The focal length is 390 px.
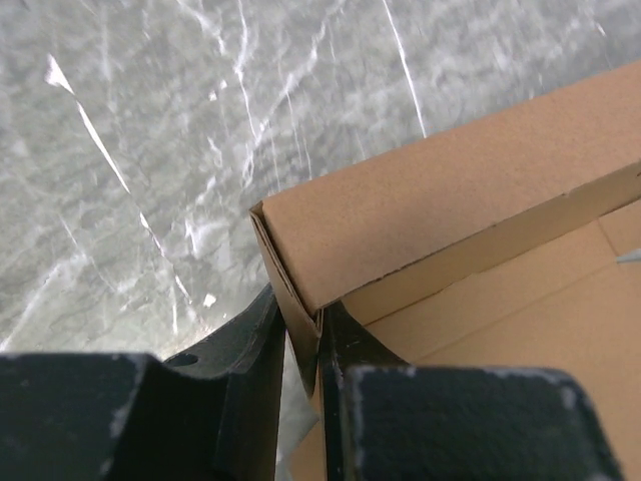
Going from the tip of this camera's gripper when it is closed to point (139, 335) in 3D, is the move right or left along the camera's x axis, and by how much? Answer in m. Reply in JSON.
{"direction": "left", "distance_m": 0.084}

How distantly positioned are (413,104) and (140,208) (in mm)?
175

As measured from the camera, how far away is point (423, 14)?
268mm

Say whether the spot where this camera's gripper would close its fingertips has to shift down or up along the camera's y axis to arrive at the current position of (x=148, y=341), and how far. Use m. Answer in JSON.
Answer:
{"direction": "down", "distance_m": 0.032}

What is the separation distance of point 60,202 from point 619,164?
0.240m

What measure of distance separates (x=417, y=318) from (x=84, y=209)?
7.35 inches

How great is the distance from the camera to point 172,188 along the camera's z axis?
0.713ft

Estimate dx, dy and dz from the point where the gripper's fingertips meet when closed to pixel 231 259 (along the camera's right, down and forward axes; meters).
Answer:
(-0.041, -0.009, 0.061)

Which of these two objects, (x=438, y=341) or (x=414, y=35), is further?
(x=414, y=35)

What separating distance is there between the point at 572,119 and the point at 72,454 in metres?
0.117

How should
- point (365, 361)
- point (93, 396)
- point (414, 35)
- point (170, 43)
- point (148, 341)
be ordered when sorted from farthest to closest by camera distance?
1. point (414, 35)
2. point (170, 43)
3. point (148, 341)
4. point (365, 361)
5. point (93, 396)

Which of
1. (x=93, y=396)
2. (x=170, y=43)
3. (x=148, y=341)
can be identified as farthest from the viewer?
(x=170, y=43)

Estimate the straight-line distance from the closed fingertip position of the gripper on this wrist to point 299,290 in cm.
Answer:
6.7

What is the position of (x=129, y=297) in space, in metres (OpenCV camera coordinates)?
(-0.097, 0.028, 0.200)

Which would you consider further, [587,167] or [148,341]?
[148,341]

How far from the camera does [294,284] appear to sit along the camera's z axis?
0.276 feet

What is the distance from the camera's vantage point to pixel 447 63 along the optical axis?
259 millimetres

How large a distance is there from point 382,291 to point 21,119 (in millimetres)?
220

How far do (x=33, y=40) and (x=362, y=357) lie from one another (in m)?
0.276

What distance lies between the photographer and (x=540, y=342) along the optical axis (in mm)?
211

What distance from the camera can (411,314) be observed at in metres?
0.206

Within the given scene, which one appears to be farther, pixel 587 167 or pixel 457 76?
pixel 457 76

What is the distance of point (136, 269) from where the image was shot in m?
0.204

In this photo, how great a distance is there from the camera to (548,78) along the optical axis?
0.869 feet

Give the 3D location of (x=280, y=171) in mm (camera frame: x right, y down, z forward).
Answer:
(-22, -41, 227)

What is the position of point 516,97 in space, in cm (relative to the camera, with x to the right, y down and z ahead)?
(13.1, -9.6, 25.8)

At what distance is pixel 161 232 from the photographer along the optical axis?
21.0 centimetres
